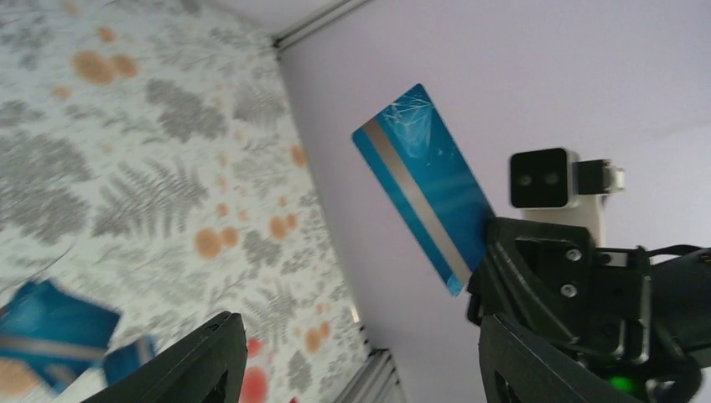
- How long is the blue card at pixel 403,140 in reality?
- Roughly 8.6 cm at its longest.
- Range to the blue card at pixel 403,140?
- The camera is 16.3 cm from the blue card at pixel 403,140.
